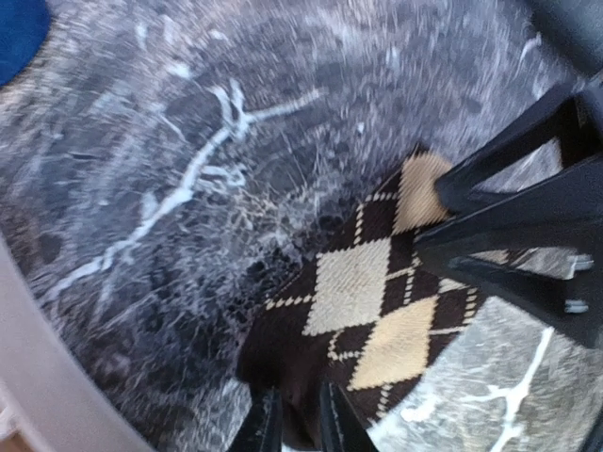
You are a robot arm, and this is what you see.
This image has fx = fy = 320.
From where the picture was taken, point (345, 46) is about 16.4 cm away.
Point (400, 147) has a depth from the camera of 15.7 cm.
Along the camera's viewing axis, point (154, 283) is 13.5 cm out.
